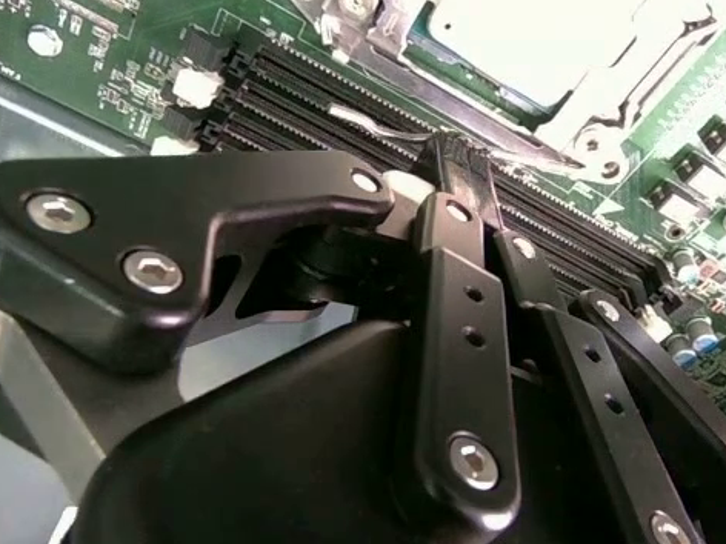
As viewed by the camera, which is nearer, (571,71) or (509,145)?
(571,71)

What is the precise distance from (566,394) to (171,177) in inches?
2.67

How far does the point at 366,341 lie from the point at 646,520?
0.043 meters

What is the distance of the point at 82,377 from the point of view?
0.073m

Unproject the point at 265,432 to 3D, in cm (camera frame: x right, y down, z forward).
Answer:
(-1.1, 1.8, 6.8)

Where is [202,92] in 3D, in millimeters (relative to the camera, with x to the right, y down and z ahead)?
(-38, -43, 150)

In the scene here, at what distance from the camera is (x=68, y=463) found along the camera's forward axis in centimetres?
7.1

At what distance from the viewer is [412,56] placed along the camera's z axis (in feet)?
0.503

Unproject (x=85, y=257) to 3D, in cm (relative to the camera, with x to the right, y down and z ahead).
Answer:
(-3.2, -0.2, 7.2)

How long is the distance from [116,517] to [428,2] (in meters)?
0.127

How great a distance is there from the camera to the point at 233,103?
0.526 ft

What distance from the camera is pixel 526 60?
14.6cm

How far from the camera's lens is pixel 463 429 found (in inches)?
2.82

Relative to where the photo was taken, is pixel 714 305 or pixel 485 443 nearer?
pixel 485 443

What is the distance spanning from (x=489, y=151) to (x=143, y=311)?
122 mm

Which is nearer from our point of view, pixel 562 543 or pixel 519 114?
pixel 562 543

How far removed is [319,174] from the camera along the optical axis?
0.366 ft

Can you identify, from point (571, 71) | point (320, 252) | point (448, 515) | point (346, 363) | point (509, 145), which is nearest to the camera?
point (448, 515)

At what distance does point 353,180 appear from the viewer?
0.116m

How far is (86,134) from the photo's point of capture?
176 mm

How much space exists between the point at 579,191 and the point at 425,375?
11.9 cm

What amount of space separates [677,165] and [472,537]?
0.142 meters

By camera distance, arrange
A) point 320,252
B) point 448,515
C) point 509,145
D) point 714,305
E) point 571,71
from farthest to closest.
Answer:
point 714,305 > point 509,145 > point 571,71 > point 320,252 > point 448,515
